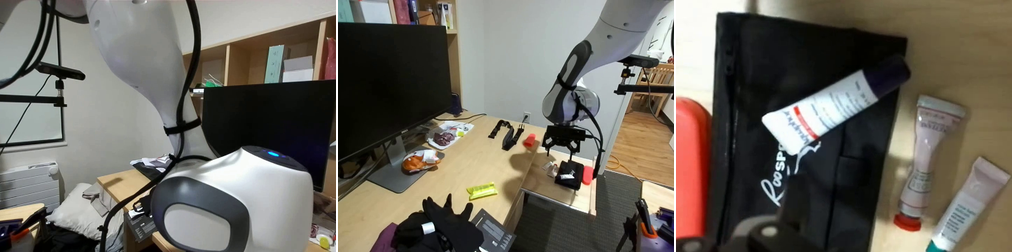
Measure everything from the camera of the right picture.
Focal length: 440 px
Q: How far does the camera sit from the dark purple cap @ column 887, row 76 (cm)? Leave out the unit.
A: 22.4
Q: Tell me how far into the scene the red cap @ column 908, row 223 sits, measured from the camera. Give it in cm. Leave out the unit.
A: 26.0
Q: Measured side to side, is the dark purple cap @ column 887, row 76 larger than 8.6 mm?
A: yes
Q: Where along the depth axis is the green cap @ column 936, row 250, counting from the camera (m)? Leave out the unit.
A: 0.268
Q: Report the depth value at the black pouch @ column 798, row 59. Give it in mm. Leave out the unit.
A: 233
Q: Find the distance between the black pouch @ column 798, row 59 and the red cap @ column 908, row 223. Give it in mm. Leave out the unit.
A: 115
